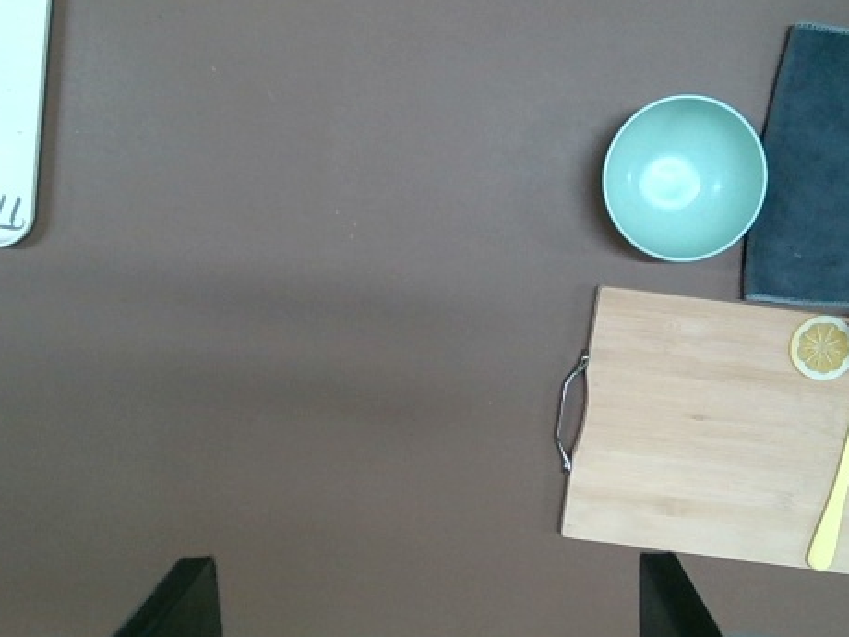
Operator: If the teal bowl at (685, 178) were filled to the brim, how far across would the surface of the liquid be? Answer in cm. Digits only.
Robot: 12.2
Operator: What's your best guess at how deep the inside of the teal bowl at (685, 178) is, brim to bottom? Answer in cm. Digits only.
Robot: 3.1
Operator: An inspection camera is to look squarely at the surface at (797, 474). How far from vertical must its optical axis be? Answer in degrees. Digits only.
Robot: 0
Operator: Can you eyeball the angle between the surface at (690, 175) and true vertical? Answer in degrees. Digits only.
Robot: 79
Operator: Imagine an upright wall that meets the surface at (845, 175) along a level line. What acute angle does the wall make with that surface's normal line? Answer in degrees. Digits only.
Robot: 1
